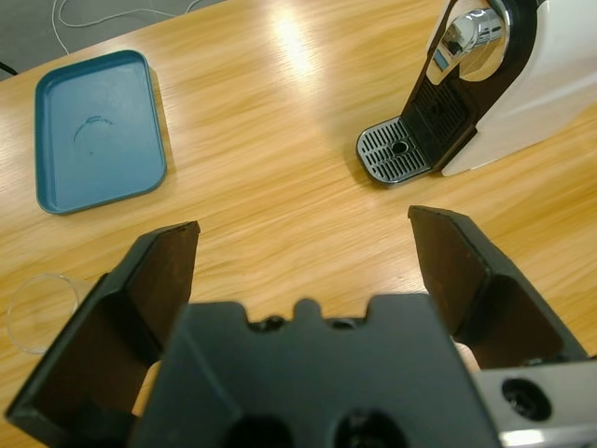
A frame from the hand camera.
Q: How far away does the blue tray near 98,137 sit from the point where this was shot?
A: It's 0.383 m away.
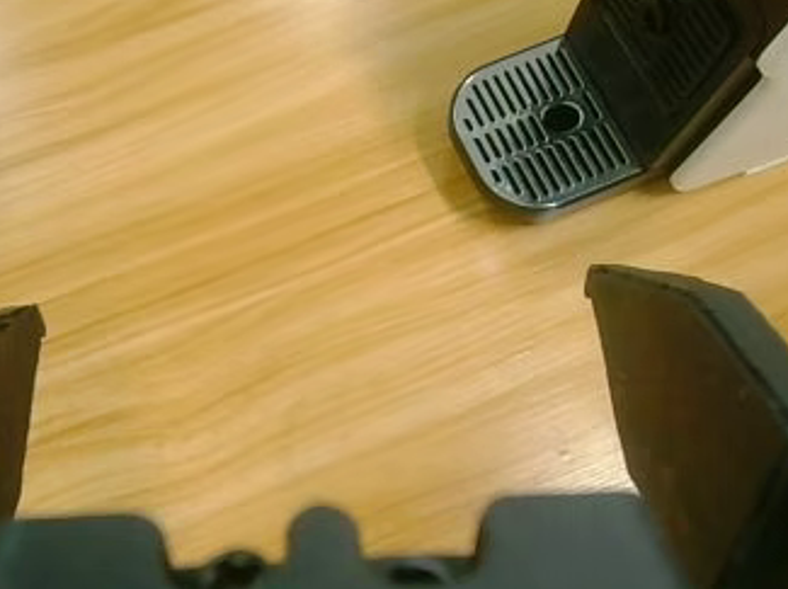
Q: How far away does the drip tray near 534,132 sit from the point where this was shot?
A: It's 0.355 m away.
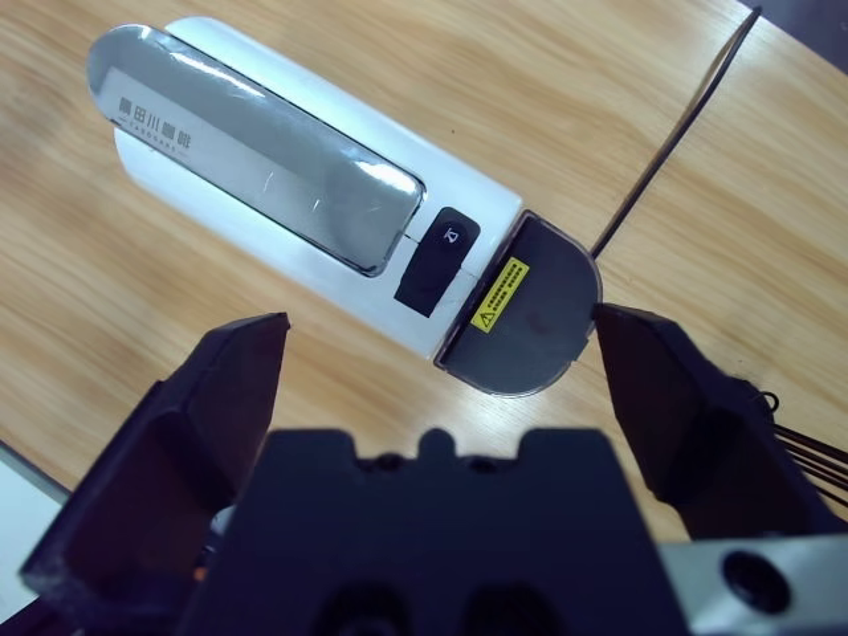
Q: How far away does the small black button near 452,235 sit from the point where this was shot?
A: It's 0.174 m away.
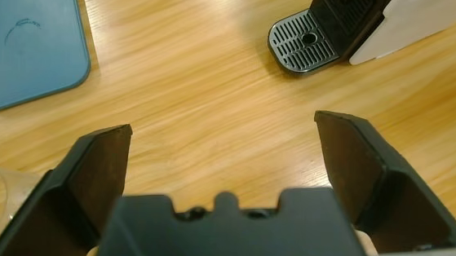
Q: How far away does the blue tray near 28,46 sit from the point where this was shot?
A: It's 0.355 m away.
